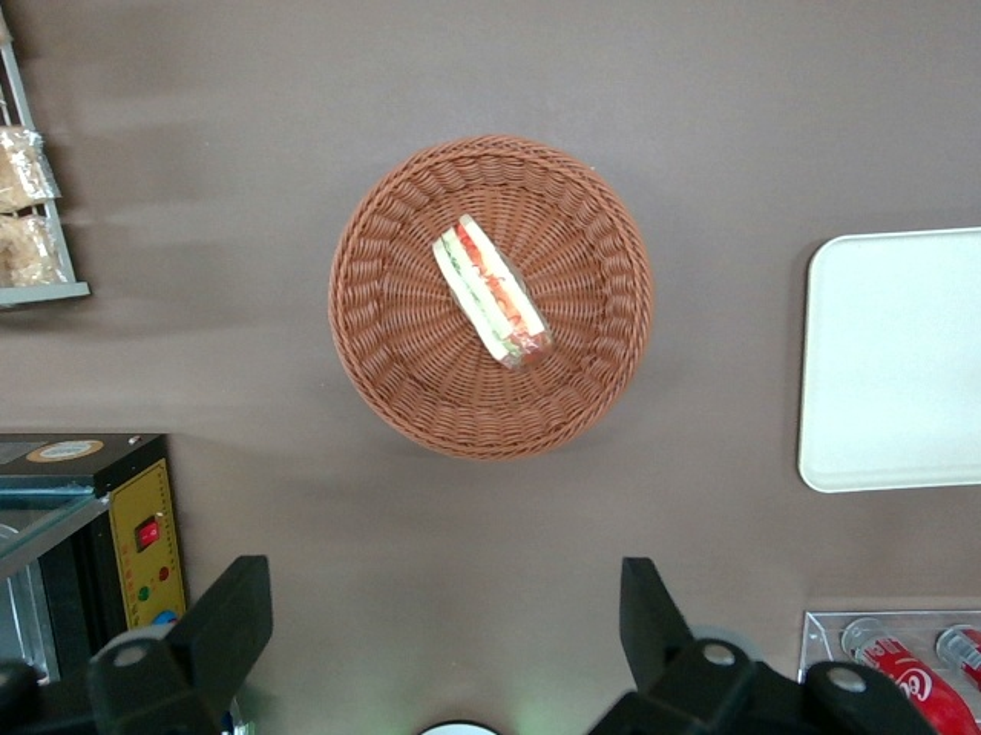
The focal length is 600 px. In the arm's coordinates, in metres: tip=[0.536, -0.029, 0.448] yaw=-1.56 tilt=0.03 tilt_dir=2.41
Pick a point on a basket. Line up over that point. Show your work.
Basket: pixel (417, 360)
Going straight down, the gripper lands at: (488, 345)
Error right in the picture ≈ -0.071 m
Error up in the picture ≈ -0.014 m
Picture right, in the arm's axes = (cos(yaw), sin(yaw)) = (cos(-1.56), sin(-1.56)) = (0.011, -1.000)
Picture up, in the arm's axes = (-sin(yaw), cos(yaw)) = (1.000, 0.011)
Move = error right * picture right + error up * picture up = -0.071 * (0.011, -1.000) + (-0.014) * (1.000, 0.011) = (-0.015, 0.071) m
Goal = tip + move = (0.536, -0.029) + (-0.015, 0.071) = (0.521, 0.042) m
Length of the move = sqrt((-0.015)^2 + 0.071^2) = 0.073 m
Lined up before moving (within 0.02 m)? 0.073 >= 0.02, so no
